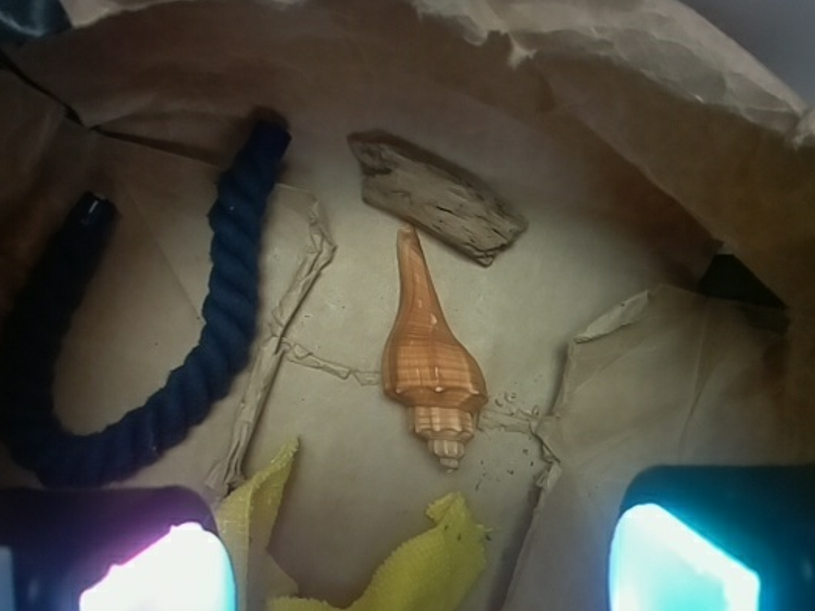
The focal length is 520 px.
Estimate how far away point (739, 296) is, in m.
0.172
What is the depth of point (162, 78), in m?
0.158
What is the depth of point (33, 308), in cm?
17.2
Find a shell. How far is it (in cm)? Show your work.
Pixel: (431, 366)
Endpoints: (382, 369), (454, 336)
Span in the image = √((454 − 382)² + (369 − 336)²) = 79 px
Physical span ≈ 2.6 cm
Depth = focal length × physical span ÷ span in the image = 520 × 2.6 ÷ 79 = 17.1 cm
